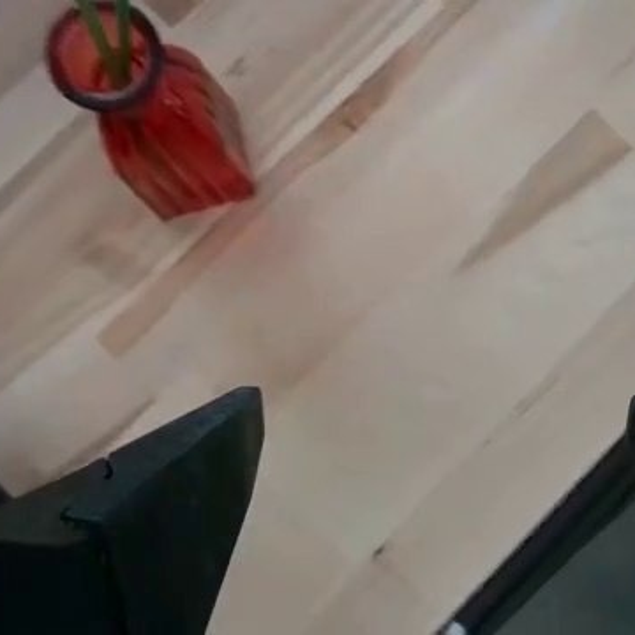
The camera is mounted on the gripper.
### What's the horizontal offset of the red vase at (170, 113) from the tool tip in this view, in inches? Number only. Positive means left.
3.8

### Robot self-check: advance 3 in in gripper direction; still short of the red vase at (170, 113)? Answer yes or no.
Yes

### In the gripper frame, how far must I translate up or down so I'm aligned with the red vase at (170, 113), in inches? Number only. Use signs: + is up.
2.2

